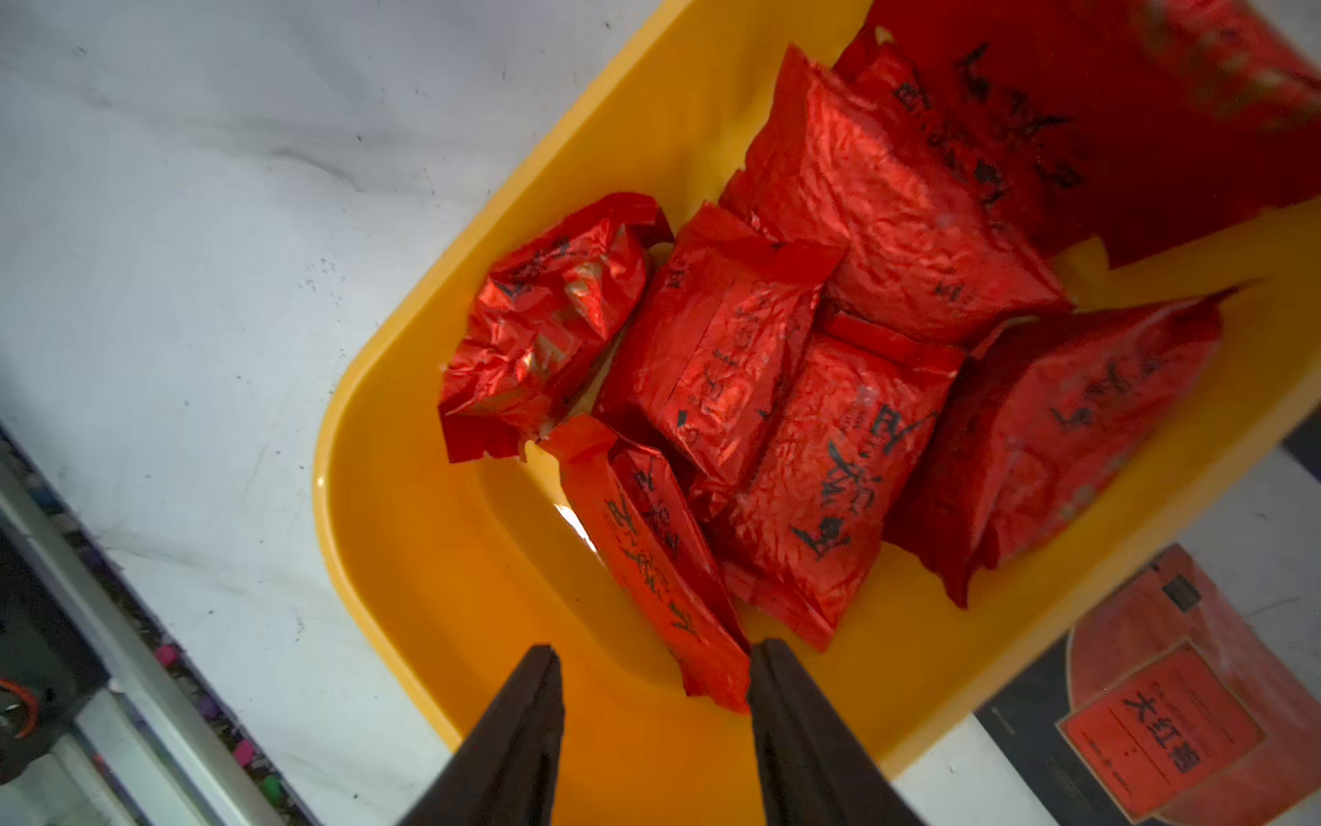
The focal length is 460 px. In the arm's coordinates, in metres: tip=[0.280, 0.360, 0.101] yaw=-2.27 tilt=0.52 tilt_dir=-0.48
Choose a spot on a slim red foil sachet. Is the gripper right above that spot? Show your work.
Slim red foil sachet: pixel (659, 566)
Where the gripper would land: (671, 596)
Error right in the picture ≈ -0.004 m
Error up in the picture ≈ 0.007 m
Picture right, in the arm's axes = (cos(yaw), sin(yaw)) = (cos(-2.27), sin(-2.27)) = (-0.644, -0.765)
Picture up, in the arm's axes = (-sin(yaw), cos(yaw)) = (0.765, -0.644)
Move = error right · picture right + error up · picture up = -0.004 · (-0.644, -0.765) + 0.007 · (0.765, -0.644) = (0.008, -0.001) m
Goal = tip + move = (0.280, 0.360) + (0.008, -0.001) = (0.288, 0.359) m
Distance to move = √(0.008² + (-0.001)²) = 0.008 m
Lined up (within 0.02 m)? 0.008 < 0.02, so yes
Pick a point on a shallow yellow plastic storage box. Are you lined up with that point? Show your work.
Shallow yellow plastic storage box: pixel (373, 430)
Where the gripper would land: (671, 596)
Error right in the picture ≈ -0.086 m
Error up in the picture ≈ 0.044 m
Picture right, in the arm's axes = (cos(yaw), sin(yaw)) = (cos(-2.27), sin(-2.27)) = (-0.644, -0.765)
Picture up, in the arm's axes = (-sin(yaw), cos(yaw)) = (0.765, -0.644)
Move = error right · picture right + error up · picture up = -0.086 · (-0.644, -0.765) + 0.044 · (0.765, -0.644) = (0.089, 0.037) m
Goal = tip + move = (0.280, 0.360) + (0.089, 0.037) = (0.369, 0.397) m
Distance to move = √(0.089² + 0.037²) = 0.096 m
Lined up (within 0.02 m)? 0.096 ≥ 0.02, so no
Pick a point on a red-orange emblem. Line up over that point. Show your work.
Red-orange emblem: pixel (1171, 714)
Where the gripper would land: (671, 596)
Error right in the picture ≈ 0.164 m
Error up in the picture ≈ -0.043 m
Picture right, in the arm's axes = (cos(yaw), sin(yaw)) = (cos(-2.27), sin(-2.27)) = (-0.644, -0.765)
Picture up, in the arm's axes = (-sin(yaw), cos(yaw)) = (0.765, -0.644)
Move = error right · picture right + error up · picture up = 0.164 · (-0.644, -0.765) + (-0.043) · (0.765, -0.644) = (-0.139, -0.098) m
Goal = tip + move = (0.280, 0.360) + (-0.139, -0.098) = (0.141, 0.262) m
Distance to move = √((-0.139)² + (-0.098)²) = 0.170 m
Lined up before moving (within 0.02 m)? 0.170 ≥ 0.02, so no
